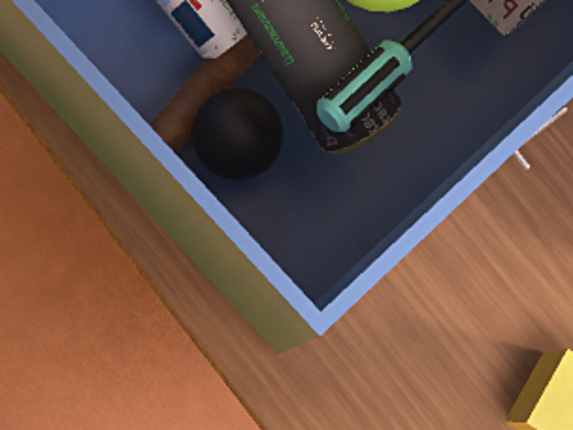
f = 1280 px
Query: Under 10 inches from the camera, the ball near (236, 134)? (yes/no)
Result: no
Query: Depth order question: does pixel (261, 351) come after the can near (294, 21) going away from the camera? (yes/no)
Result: yes
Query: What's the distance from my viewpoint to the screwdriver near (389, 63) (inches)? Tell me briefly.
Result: 27.1 inches from the camera.
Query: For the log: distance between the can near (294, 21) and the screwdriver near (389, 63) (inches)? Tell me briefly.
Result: About 2.2 inches.
